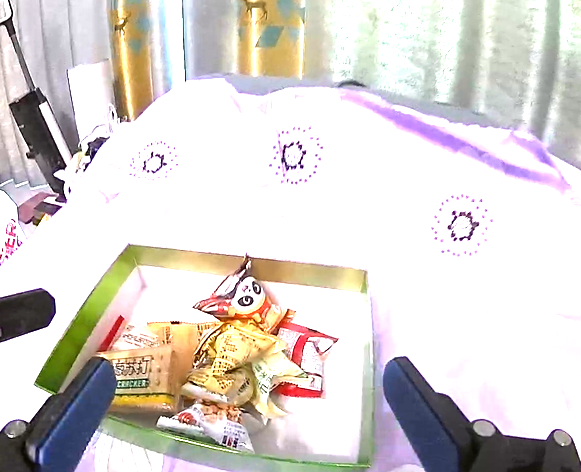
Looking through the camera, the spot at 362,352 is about 10.8 inches away.
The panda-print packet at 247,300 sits 11.7 inches from the camera.
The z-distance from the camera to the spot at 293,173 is 21.4 inches.
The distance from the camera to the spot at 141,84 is 39.9 inches.
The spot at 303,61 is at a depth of 35.4 inches.
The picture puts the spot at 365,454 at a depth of 6.9 inches.
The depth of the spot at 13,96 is 45.8 inches.
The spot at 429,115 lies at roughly 16.9 inches from the camera.
